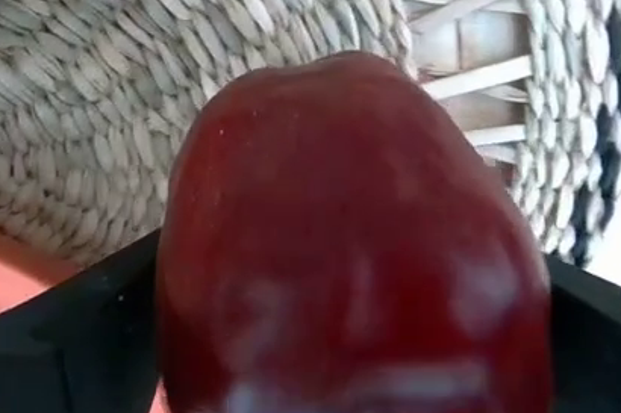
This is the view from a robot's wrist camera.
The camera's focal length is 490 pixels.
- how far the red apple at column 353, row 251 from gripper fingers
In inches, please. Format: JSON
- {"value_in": 1.8}
